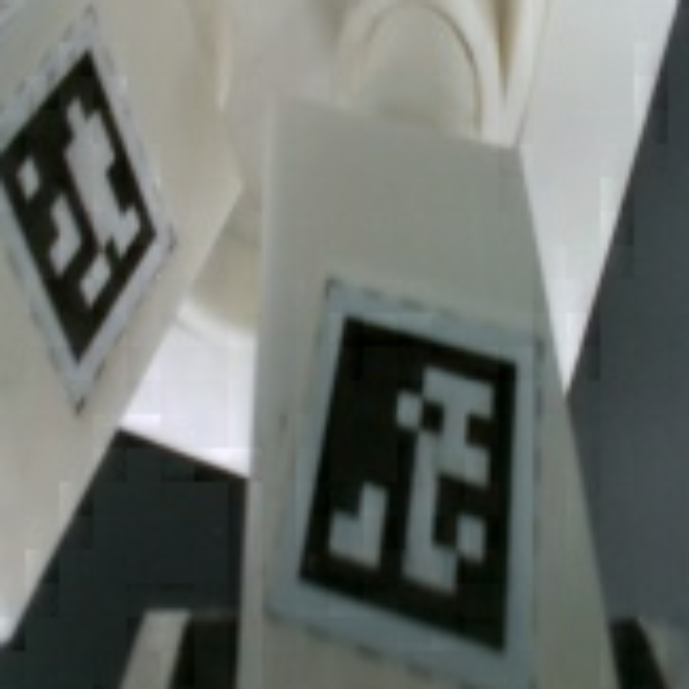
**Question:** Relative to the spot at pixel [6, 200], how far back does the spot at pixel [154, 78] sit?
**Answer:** 22 mm, approximately.

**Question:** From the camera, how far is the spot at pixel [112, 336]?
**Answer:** Its depth is about 104 mm.

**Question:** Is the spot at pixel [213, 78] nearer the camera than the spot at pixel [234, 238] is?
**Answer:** yes

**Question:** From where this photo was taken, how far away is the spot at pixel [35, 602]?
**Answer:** Depth: 234 mm.

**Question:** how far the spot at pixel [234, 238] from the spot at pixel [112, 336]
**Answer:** About 57 mm.

